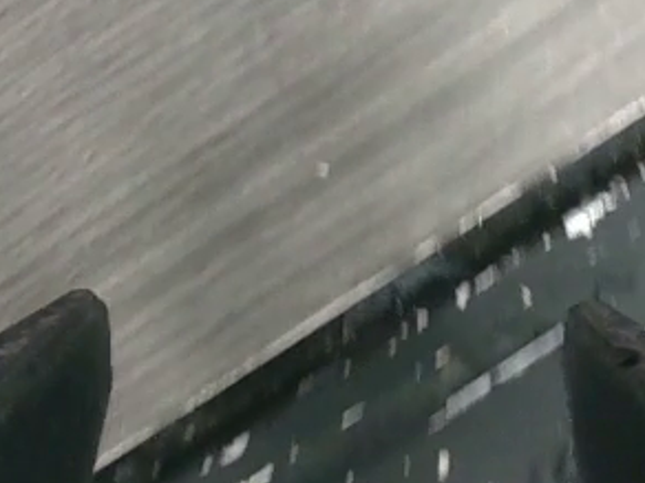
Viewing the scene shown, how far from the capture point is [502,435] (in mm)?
194

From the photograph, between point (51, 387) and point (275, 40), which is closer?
point (51, 387)

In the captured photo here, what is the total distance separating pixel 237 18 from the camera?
0.183 m

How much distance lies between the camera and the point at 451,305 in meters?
0.191

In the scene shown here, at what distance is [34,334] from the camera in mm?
127

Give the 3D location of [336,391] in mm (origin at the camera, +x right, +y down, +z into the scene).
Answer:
(3, 30, 193)

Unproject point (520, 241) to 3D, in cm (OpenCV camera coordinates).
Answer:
(4.0, 0.0, 19.0)

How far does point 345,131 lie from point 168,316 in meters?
0.050

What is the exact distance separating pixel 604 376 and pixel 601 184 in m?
0.071

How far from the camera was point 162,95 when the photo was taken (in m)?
0.185

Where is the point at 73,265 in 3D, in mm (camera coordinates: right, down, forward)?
(-48, 5, 188)

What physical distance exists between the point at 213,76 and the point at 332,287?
0.156 ft

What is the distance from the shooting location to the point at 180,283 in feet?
0.621

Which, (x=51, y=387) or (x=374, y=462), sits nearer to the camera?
(x=51, y=387)

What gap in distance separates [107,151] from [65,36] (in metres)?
0.023

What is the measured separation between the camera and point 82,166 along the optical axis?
186 mm

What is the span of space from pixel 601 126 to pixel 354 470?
8.5 cm

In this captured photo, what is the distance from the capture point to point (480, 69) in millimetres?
186

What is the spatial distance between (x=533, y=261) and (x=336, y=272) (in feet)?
0.129

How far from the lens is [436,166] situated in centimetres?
18.8

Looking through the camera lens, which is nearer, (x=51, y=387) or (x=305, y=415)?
(x=51, y=387)
